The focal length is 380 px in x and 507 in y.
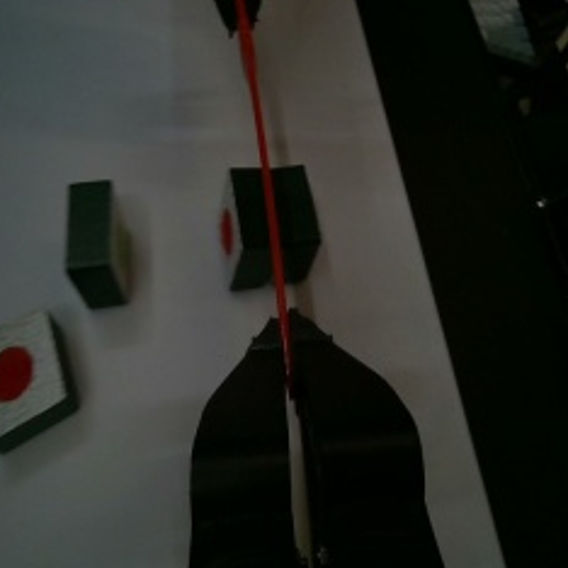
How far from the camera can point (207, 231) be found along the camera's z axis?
0.197 m

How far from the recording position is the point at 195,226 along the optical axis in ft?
0.646

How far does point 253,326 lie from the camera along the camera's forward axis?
182 millimetres

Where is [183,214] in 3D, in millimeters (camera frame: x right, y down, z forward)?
(-54, -28, 199)

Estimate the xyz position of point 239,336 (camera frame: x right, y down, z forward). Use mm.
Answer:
(-22, 19, 179)

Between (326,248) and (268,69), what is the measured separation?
10.4 cm

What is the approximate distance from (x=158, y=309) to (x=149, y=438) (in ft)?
0.147

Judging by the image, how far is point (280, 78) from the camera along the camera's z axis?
0.797ft

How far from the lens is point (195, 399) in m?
0.167

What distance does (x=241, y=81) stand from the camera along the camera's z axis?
0.772 feet

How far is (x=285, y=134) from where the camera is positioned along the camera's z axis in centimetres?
22.8

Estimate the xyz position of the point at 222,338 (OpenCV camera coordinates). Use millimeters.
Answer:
(-29, 19, 178)

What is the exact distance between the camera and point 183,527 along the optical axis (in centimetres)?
15.0

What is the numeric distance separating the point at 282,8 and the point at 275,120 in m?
0.079

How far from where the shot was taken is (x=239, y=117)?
8.89 inches
